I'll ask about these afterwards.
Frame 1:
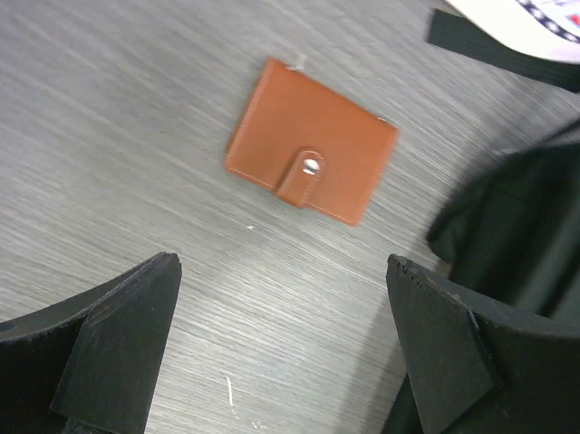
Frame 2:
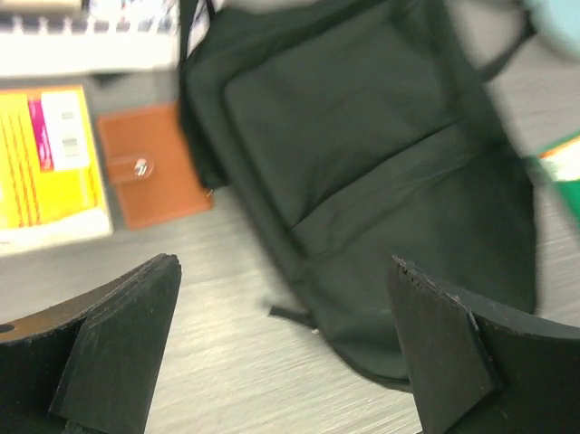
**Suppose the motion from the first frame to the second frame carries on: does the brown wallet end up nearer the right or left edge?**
left

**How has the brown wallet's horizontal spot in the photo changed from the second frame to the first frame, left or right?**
right

